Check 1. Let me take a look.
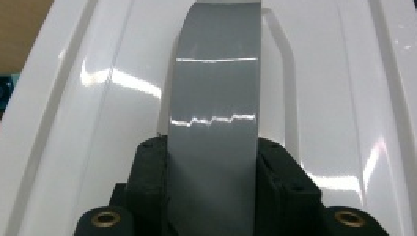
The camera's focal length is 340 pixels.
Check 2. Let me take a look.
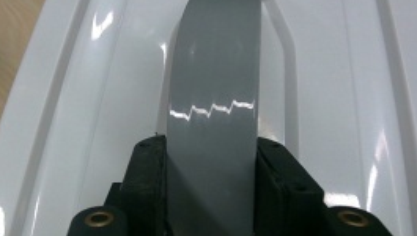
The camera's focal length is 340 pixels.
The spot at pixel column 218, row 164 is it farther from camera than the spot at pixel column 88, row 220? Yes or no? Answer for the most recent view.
yes
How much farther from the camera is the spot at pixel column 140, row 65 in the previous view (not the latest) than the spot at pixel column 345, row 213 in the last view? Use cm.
9.4 cm
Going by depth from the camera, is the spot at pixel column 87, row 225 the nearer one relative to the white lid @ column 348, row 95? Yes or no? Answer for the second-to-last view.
yes
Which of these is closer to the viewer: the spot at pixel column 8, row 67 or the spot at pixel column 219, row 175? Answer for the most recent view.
the spot at pixel column 219, row 175
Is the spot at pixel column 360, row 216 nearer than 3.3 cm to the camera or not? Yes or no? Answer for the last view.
no
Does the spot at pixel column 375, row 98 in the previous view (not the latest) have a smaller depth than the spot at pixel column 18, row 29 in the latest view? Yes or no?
yes
